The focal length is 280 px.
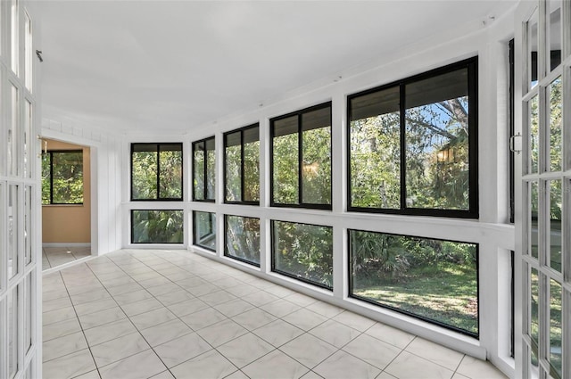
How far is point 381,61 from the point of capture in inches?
112

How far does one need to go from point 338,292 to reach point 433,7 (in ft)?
9.47

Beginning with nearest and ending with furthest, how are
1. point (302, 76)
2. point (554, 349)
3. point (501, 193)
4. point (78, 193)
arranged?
point (554, 349) → point (501, 193) → point (302, 76) → point (78, 193)

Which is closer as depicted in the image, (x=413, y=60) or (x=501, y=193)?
(x=501, y=193)

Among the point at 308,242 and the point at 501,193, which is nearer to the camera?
the point at 501,193

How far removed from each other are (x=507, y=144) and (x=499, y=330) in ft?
4.69

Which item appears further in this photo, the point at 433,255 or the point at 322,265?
the point at 322,265

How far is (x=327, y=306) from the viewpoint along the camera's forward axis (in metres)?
3.39

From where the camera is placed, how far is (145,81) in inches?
134

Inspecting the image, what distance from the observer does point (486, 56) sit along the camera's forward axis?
2.22 metres

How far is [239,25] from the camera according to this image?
225cm

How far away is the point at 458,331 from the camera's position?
2525mm

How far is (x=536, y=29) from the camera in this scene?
1224 mm

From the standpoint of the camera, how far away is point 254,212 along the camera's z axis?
458 centimetres

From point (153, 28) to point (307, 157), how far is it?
7.40 feet

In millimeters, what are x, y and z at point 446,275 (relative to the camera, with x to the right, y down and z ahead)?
(1519, 808, 2678)

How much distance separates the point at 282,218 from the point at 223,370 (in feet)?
7.27

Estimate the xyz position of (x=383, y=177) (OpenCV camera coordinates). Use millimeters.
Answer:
(1048, -124, 3045)

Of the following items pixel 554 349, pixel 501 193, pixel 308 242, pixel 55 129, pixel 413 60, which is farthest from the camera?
pixel 55 129

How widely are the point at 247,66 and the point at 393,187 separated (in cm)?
199

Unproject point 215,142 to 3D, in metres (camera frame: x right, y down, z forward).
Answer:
(-1.36, -0.92, 5.52)

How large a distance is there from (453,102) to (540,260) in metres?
1.80

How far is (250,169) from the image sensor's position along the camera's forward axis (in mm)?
4828
